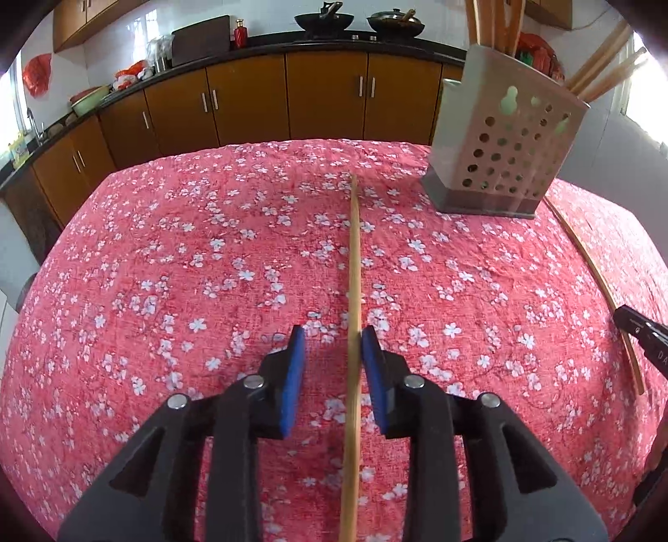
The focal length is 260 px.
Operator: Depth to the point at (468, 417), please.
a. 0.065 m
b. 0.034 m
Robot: a.
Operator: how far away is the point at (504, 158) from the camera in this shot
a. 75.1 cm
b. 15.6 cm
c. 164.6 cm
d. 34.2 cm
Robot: b.
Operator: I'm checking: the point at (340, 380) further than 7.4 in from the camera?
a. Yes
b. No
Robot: b.
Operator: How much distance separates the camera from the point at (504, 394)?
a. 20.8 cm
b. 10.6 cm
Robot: b.
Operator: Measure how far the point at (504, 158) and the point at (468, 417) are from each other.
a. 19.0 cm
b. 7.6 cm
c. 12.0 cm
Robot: a.
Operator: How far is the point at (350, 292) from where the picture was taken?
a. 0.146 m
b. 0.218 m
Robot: a.
